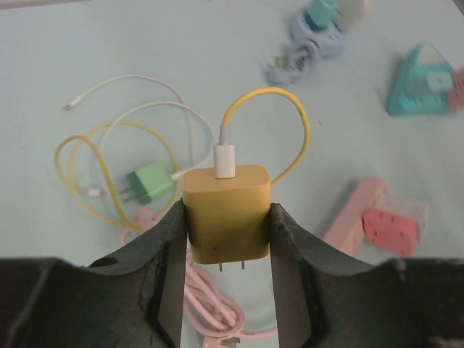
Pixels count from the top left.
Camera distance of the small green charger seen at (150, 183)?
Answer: About 13.6 in
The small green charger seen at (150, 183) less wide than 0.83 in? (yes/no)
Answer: No
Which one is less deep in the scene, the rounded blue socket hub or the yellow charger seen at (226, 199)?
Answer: The yellow charger
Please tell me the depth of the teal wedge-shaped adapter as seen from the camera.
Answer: About 16.9 in
